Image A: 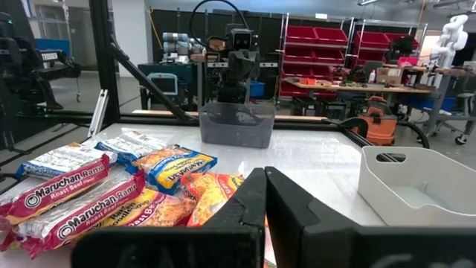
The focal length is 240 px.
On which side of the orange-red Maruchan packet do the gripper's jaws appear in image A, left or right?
Right.
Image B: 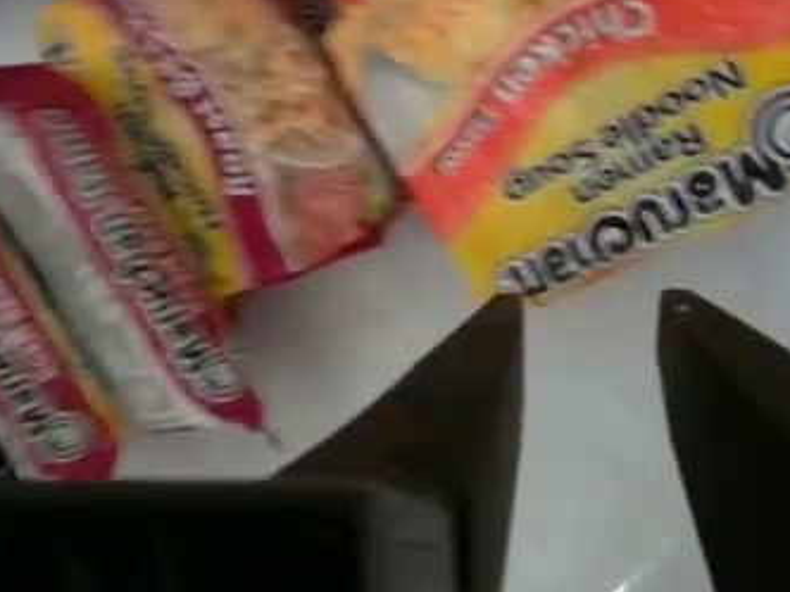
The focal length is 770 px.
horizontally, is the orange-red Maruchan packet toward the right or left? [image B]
Right.
